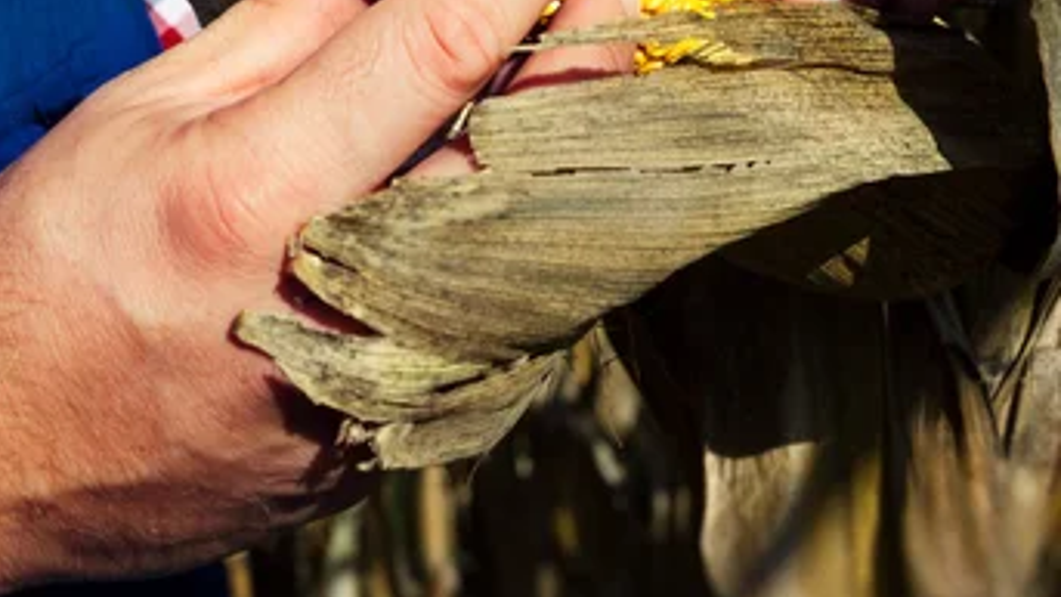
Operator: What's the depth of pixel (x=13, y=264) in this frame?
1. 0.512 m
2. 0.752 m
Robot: 1.
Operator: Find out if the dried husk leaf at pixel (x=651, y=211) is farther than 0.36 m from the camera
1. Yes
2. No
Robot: 1.
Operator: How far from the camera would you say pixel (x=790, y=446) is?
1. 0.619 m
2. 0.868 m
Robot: 1.
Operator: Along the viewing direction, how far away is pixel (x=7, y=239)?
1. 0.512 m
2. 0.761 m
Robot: 1.
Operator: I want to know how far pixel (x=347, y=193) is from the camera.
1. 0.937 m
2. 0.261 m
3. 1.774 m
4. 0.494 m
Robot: 4.
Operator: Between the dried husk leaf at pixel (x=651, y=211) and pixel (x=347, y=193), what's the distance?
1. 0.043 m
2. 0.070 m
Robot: 2.
